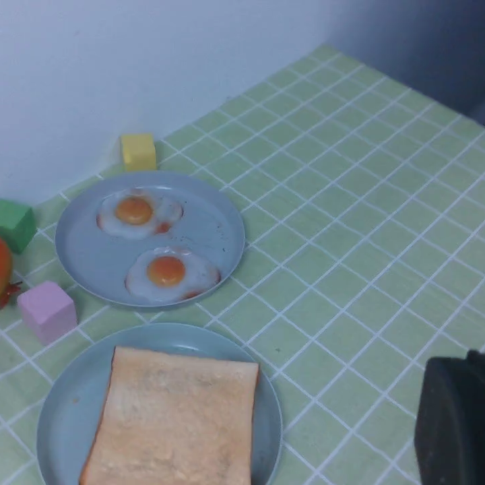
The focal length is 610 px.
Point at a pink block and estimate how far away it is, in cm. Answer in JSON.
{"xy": [46, 304], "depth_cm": 51.2}
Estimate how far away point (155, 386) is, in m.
0.455
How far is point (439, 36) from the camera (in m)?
1.191
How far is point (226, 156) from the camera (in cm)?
71.7
